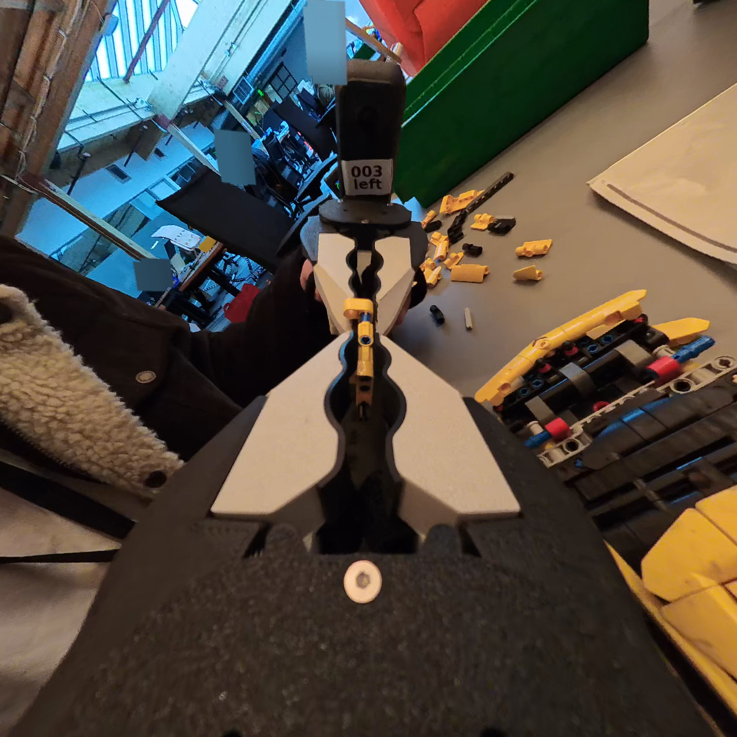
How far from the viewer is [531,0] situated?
16.46 inches

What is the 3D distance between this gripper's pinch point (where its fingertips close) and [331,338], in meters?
0.19

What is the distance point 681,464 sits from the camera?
0.11m

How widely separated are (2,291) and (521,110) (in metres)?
0.50

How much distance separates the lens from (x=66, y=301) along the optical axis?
280mm

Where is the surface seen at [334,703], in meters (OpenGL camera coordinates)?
(-0.004, -0.042, -0.038)

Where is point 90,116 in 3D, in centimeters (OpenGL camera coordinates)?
(-415.0, 375.0, -460.8)

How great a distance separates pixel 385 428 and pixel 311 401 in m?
0.16

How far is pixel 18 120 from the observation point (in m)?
3.69

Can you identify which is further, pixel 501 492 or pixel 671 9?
pixel 671 9

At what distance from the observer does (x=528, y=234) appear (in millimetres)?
277

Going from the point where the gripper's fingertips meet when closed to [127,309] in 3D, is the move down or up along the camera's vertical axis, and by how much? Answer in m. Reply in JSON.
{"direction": "up", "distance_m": 0.046}

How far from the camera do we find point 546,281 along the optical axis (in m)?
0.24

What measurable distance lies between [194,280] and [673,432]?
12.210 ft

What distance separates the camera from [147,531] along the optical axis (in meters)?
0.06

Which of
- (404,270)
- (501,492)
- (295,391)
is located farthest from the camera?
(404,270)

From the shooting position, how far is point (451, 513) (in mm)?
64

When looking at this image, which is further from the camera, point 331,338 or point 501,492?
point 331,338

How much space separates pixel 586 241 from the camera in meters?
0.23

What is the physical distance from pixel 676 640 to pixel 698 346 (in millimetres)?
110

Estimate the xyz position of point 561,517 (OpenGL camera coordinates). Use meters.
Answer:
(0.039, -0.030, -0.062)

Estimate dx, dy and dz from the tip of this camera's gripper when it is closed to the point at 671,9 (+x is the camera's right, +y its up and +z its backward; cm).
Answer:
(31.2, 35.4, -16.5)

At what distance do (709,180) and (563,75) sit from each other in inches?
9.58

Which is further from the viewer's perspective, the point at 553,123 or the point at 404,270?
the point at 553,123

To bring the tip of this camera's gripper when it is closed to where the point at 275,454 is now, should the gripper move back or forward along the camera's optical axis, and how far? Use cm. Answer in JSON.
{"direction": "back", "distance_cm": 7.6}

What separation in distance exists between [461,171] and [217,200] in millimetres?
988

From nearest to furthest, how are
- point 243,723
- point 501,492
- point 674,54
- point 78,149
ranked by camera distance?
point 243,723 < point 501,492 < point 674,54 < point 78,149
